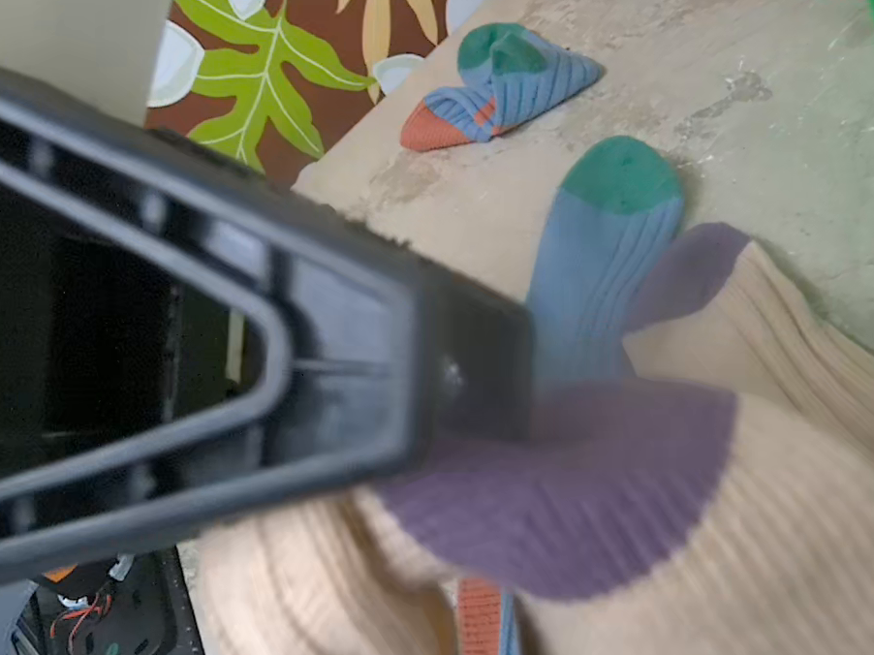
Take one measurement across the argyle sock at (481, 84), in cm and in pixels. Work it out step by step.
Real span ≈ 13.2 cm
Edges: (403, 125), (555, 46)
Span in pixels = sqrt((555 - 403)^2 + (125 - 46)^2) = 171 px
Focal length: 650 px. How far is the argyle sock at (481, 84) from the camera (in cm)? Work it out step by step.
Depth = focal length * real span / span in pixels = 650 * 13.2 / 171 = 50.2 cm
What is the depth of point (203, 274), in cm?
7.0
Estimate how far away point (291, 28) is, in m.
0.653
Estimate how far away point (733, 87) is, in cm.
40.7
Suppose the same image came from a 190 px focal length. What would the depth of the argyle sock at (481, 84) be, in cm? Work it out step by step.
Depth = focal length * real span / span in pixels = 190 * 13.2 / 171 = 14.7 cm
